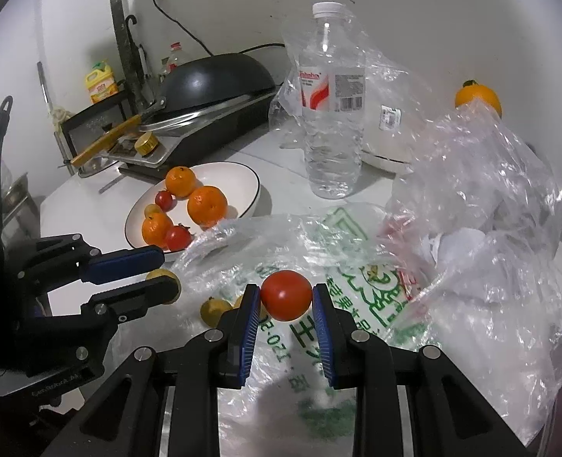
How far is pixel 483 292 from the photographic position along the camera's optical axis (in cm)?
12.3

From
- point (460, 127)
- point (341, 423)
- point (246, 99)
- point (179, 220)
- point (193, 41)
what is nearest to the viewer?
point (341, 423)

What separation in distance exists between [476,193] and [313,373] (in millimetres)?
176

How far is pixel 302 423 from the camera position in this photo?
116 mm

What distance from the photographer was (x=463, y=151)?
0.132 meters

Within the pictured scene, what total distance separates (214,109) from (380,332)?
42.1 centimetres

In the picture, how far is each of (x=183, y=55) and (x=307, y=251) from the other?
0.748m

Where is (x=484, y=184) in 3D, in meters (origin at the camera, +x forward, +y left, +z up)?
(0.124, -0.147, 0.032)

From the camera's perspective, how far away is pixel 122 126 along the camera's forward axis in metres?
0.385

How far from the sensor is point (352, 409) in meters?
0.117

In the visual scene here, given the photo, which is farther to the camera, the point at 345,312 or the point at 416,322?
the point at 416,322

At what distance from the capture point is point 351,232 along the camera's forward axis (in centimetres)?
21.4

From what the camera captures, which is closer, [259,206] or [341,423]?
[341,423]

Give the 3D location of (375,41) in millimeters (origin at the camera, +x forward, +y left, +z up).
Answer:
(368, -204, 408)

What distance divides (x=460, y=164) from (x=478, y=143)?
0.078 feet

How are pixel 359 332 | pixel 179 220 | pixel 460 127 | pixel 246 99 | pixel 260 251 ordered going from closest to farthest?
pixel 359 332 < pixel 460 127 < pixel 260 251 < pixel 179 220 < pixel 246 99

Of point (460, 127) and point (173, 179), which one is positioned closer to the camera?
point (460, 127)

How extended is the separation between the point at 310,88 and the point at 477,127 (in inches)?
6.25

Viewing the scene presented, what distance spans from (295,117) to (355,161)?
151 mm

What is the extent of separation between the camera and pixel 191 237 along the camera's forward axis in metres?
0.240

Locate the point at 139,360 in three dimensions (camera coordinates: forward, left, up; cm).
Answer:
(6.0, 4.8, -4.4)

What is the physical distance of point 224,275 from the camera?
0.200 m

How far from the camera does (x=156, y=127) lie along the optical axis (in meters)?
0.386
